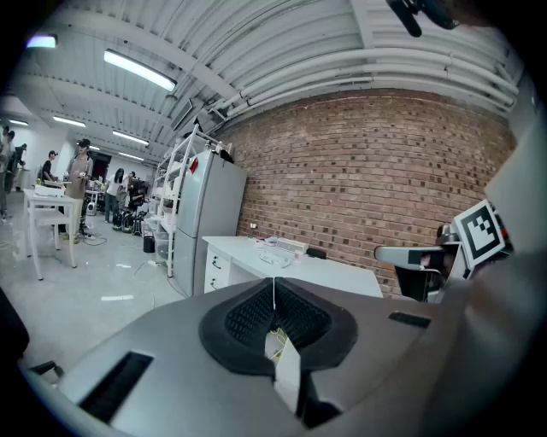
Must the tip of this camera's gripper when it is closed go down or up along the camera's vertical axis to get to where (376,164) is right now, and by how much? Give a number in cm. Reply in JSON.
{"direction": "up", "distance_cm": 48.2}

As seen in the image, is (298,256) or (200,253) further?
(200,253)

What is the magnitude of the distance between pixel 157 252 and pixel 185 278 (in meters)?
0.612

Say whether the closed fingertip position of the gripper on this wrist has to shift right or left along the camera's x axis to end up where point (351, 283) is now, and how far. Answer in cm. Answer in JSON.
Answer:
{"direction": "right", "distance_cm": 39.2}

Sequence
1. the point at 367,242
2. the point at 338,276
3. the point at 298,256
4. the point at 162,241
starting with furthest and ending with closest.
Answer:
the point at 162,241 → the point at 367,242 → the point at 298,256 → the point at 338,276

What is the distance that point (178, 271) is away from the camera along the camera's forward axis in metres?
1.233

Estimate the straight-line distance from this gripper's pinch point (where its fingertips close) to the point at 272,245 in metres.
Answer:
1.037

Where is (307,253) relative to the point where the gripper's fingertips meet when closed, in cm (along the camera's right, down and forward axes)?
(28.3, 26.1, 93.0)

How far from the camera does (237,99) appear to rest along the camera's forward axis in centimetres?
136.9

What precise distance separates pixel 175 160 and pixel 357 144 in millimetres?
2938

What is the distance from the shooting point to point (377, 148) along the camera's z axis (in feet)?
2.757

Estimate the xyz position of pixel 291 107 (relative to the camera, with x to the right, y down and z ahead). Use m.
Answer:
(0.239, -1.418, 1.364)

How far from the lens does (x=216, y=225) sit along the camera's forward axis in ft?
4.138

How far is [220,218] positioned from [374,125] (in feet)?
5.771

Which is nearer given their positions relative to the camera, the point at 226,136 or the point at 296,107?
the point at 296,107

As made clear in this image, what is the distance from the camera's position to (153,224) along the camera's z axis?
5.780 feet

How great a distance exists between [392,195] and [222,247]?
129.6 centimetres

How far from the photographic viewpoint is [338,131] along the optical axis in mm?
1030

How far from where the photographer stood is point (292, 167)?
126.5 cm

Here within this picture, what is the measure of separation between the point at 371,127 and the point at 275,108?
128.3 cm

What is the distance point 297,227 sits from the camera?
3.840 feet

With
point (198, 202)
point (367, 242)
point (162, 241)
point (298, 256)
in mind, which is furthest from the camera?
point (162, 241)

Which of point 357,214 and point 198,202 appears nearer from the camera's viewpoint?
point 357,214

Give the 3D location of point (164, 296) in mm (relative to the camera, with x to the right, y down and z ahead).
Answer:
(-1118, 833, 974)

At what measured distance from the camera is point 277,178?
4.443 ft

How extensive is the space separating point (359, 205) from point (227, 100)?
2.152 metres

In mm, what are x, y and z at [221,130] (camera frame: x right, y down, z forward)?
(-1012, -1731, 2201)
